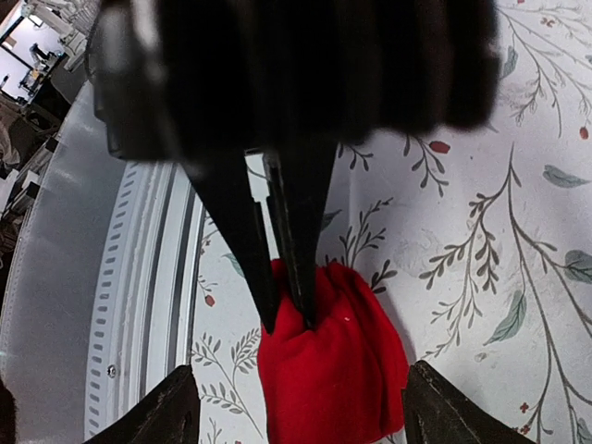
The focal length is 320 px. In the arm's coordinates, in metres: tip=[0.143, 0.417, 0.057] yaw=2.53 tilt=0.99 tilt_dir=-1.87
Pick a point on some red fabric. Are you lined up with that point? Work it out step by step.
Red fabric: at (334, 378)
Where the gripper would land if lowered straight down: (308, 380)
Offset right in the image ≈ 0.007 m
Offset up in the image ≈ 0.000 m
Image right, in the arm's axes = (cos(yaw), sin(yaw)) = (cos(2.53), sin(2.53)) = (-0.819, 0.574)
Image up, in the arm's axes = (-sin(yaw), cos(yaw)) = (-0.574, -0.819)
Move = offset right · image right + offset up · image up = 0.007 · (-0.819, 0.574) + 0.000 · (-0.574, -0.819) = (-0.006, 0.004) m
New position = tip + move = (0.143, 0.417) + (-0.006, 0.004) = (0.137, 0.421) m
Length of the move = √((-0.006)² + 0.004²) = 0.007 m
Lined up (within 0.02 m)? 0.007 < 0.02, so yes
